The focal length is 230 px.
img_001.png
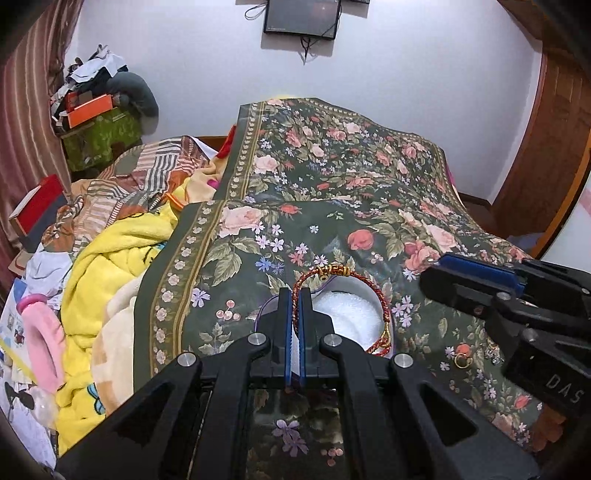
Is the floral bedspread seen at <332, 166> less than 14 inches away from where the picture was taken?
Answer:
No.
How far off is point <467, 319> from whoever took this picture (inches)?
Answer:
7.2
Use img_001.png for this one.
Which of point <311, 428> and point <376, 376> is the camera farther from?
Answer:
point <311, 428>
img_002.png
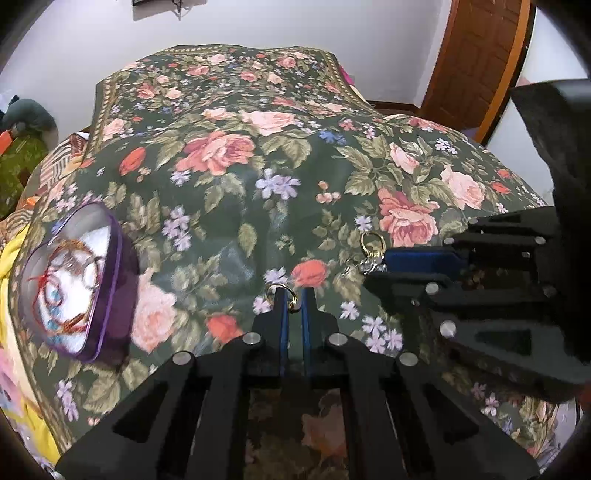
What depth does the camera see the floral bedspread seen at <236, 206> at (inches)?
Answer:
5.5
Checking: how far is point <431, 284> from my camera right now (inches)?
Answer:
3.7
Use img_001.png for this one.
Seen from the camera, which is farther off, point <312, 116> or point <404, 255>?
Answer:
point <312, 116>
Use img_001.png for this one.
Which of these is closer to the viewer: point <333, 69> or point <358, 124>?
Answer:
point <358, 124>
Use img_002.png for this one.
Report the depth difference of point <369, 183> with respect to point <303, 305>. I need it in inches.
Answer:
2.7
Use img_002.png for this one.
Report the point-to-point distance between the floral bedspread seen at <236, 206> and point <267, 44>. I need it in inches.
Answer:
56.3
